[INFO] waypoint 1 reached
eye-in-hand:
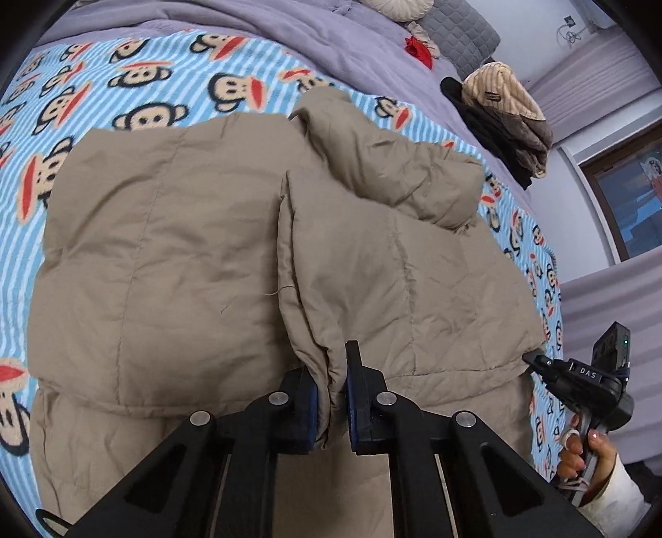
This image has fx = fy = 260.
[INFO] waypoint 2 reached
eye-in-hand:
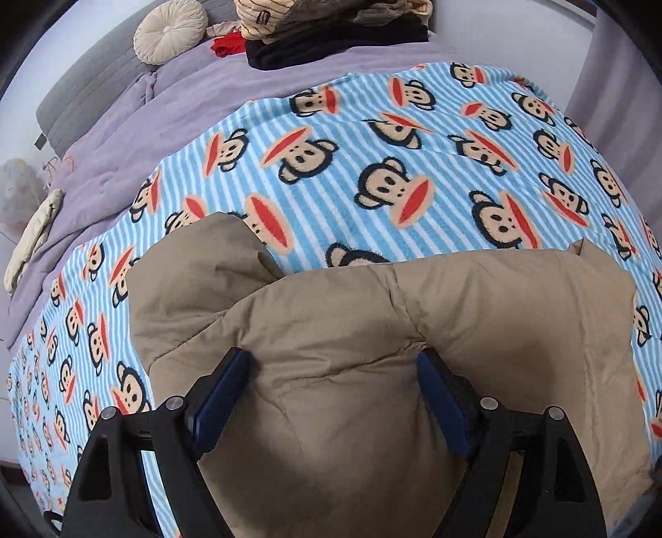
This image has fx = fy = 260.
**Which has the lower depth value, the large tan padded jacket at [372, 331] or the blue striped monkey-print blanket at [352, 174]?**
large tan padded jacket

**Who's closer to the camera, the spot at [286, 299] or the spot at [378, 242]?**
spot at [286, 299]

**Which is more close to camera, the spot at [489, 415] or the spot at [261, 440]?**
spot at [489, 415]

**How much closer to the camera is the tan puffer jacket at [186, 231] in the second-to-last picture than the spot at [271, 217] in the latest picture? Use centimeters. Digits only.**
11.8

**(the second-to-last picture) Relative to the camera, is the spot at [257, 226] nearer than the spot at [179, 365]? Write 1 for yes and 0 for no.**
0

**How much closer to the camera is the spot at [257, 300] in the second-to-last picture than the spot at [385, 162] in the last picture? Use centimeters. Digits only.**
11.8

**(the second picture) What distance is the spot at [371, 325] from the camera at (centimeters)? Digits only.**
11.9

